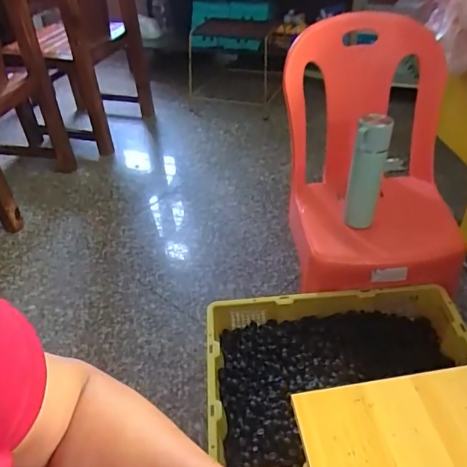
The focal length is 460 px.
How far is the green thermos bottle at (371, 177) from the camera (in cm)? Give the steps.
Edges: (377, 113), (357, 229)
Real size ~ 24.3 cm
Apparent size = sqrt((377 - 357)**2 + (229 - 113)**2) = 118 px
Depth = focal length * real size / apparent size = 460 * 24.3 / 118 = 94.7 cm
